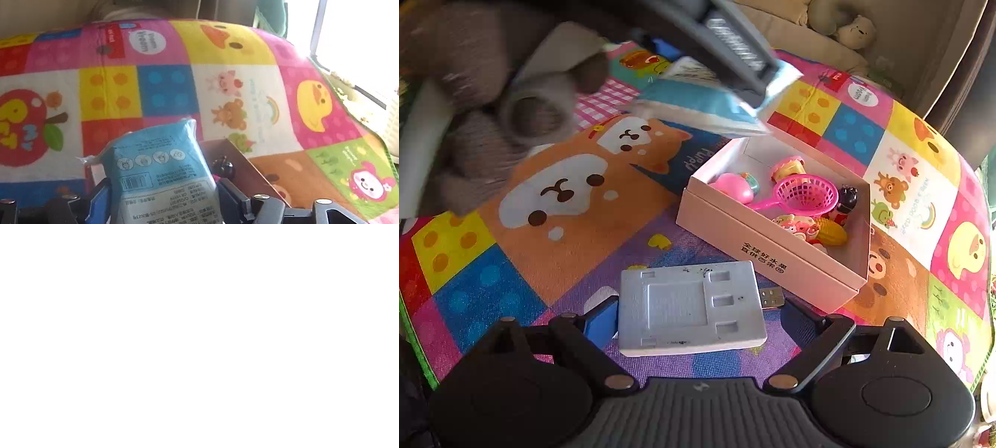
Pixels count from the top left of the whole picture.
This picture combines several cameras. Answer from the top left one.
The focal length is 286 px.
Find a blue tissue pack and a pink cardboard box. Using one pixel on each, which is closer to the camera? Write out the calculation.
Blue tissue pack: at (163, 187), depth ≈ 12.7 cm
Pink cardboard box: at (243, 160), depth ≈ 36.2 cm
Compare the depths: 12.7 < 36.2
Closer: blue tissue pack
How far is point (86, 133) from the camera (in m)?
0.430
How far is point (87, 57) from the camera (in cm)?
48.7
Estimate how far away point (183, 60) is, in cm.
52.0
